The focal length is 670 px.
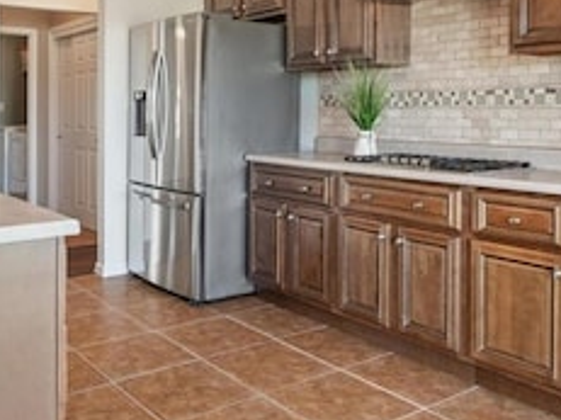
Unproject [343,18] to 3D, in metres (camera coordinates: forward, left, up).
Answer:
(3.81, -0.35, 1.11)

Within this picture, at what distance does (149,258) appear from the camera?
4.46 meters

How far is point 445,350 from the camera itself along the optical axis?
3.10 meters

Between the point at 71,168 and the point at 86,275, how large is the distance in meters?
2.05

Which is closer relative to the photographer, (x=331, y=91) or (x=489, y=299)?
(x=489, y=299)

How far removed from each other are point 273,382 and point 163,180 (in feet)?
5.74

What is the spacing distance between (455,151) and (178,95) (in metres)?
1.66

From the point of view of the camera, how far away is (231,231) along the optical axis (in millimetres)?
4165

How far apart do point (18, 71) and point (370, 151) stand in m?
6.13

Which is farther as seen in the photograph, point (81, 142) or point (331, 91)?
point (81, 142)

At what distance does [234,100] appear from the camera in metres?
4.10

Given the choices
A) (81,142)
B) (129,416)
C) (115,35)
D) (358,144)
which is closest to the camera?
(129,416)

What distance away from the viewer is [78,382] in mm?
2880

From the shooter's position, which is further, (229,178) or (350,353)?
(229,178)

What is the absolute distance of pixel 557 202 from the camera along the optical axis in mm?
2576

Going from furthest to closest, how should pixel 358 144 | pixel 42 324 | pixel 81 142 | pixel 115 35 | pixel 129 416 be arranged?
pixel 81 142 → pixel 115 35 → pixel 358 144 → pixel 129 416 → pixel 42 324

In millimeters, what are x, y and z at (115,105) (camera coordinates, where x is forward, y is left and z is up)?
(4603, 1174, 743)

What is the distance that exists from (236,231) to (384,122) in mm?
1124

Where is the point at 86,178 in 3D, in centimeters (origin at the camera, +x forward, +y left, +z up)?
(619, 184, 31)

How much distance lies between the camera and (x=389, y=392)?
2.92 m

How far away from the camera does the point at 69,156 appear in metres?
6.51

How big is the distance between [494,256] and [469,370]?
1.86ft

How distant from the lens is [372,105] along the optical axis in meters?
3.74
